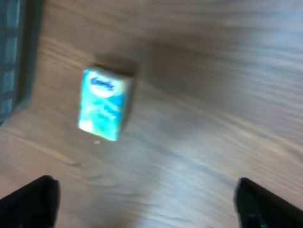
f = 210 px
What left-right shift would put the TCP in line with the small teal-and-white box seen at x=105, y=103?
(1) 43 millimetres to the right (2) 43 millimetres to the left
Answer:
2
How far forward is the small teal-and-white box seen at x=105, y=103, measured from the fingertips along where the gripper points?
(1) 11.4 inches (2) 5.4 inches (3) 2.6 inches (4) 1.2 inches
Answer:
2
